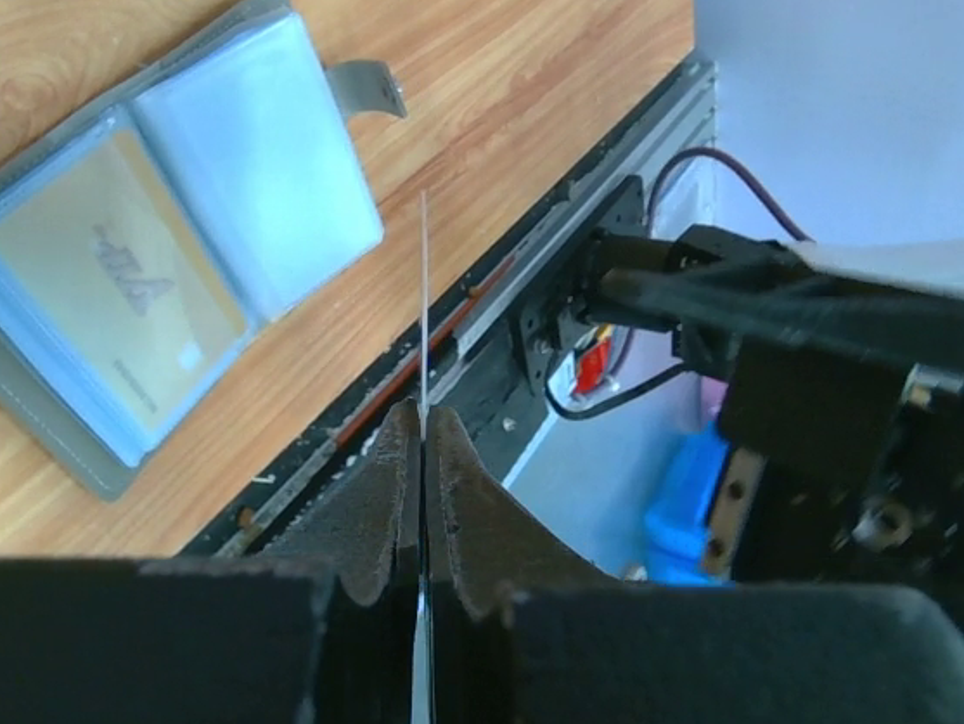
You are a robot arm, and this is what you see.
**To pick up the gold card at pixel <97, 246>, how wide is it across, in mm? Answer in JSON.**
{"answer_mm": 53}

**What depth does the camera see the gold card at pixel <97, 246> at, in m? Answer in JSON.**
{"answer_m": 0.22}

